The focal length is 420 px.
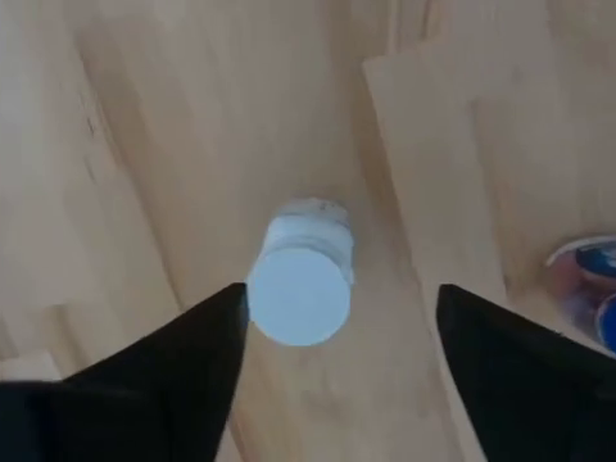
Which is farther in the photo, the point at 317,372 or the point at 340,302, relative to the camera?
the point at 317,372

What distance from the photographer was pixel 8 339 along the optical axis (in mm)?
262

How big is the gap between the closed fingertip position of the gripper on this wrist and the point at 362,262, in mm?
129

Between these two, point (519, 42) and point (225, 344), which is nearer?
point (225, 344)

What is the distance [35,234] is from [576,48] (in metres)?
0.312

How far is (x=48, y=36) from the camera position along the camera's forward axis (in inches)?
8.63

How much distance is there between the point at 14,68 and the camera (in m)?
0.224

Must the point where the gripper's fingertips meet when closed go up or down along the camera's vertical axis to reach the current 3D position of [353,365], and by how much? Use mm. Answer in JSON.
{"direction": "down", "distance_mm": 61}

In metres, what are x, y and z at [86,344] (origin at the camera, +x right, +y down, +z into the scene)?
(-0.139, 0.071, 0.259)

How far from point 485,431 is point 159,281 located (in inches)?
8.06

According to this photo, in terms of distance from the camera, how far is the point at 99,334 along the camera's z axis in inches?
10.13

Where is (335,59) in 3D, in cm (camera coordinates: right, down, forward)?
(1.4, -8.8, 21.3)

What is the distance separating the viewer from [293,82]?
217mm

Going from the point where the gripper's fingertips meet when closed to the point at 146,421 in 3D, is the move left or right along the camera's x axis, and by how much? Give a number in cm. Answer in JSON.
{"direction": "left", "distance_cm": 3.2}

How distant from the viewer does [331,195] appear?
22.9cm

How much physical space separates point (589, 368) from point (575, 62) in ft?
0.656

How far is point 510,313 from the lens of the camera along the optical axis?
86mm

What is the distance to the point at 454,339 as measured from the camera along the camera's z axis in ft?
0.317

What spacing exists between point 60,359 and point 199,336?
0.796ft

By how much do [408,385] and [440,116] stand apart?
0.521 feet

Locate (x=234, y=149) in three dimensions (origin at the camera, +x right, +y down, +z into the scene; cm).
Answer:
(-4.0, -4.4, 22.6)

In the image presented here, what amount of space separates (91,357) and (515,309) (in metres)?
0.260

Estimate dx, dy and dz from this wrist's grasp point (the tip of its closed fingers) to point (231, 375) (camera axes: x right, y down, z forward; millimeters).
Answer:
(-28, 11, -19)

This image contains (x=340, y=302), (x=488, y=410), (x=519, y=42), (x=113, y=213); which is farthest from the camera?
(x=113, y=213)

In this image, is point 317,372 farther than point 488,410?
Yes

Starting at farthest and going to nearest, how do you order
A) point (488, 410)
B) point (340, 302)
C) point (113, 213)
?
1. point (113, 213)
2. point (340, 302)
3. point (488, 410)

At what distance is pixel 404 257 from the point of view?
0.768 ft
